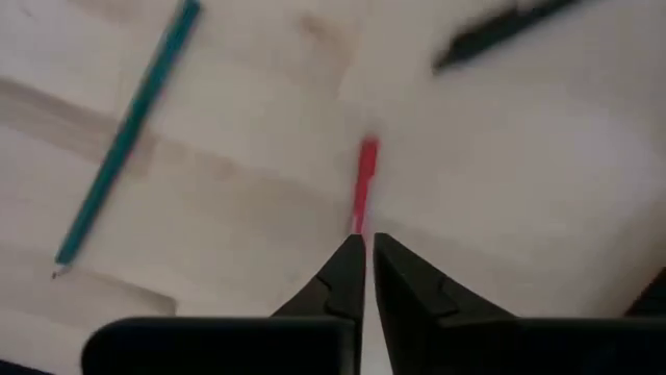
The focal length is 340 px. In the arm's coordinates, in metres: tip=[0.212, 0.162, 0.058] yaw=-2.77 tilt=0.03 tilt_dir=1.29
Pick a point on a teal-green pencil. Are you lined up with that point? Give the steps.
Teal-green pencil: at (179, 30)
Going straight down, the gripper lands at: (357, 176)
Offset right in the image ≈ -0.082 m
Offset up in the image ≈ 0.068 m
Image right, in the arm's axes = (cos(yaw), sin(yaw)) = (cos(-2.77), sin(-2.77)) = (-0.932, -0.363)
Image up, in the arm's axes = (-sin(yaw), cos(yaw)) = (0.363, -0.932)
Move = offset right × image right + offset up × image up = -0.082 × (-0.932, -0.363) + 0.068 × (0.363, -0.932) = (0.101, -0.034) m
Goal = tip + move = (0.212, 0.162) + (0.101, -0.034) = (0.313, 0.128) m
Length of the move = √(0.101² + (-0.034)²) = 0.107 m
Lined up (within 0.02 m)? 0.107 ≥ 0.02, so no
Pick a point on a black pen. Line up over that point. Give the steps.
Black pen: at (482, 36)
Going straight down, the gripper lands at: (357, 176)
Offset right in the image ≈ 0.052 m
Offset up in the image ≈ 0.065 m
Image right, in the arm's axes = (cos(yaw), sin(yaw)) = (cos(-2.77), sin(-2.77)) = (-0.932, -0.363)
Image up, in the arm's axes = (-sin(yaw), cos(yaw)) = (0.363, -0.932)
Move = offset right × image right + offset up × image up = 0.052 × (-0.932, -0.363) + 0.065 × (0.363, -0.932) = (-0.025, -0.079) m
Goal = tip + move = (0.212, 0.162) + (-0.025, -0.079) = (0.187, 0.083) m
Length of the move = √((-0.025)² + (-0.079)²) = 0.083 m
Lined up already (within 0.02 m)? 0.083 ≥ 0.02, so no
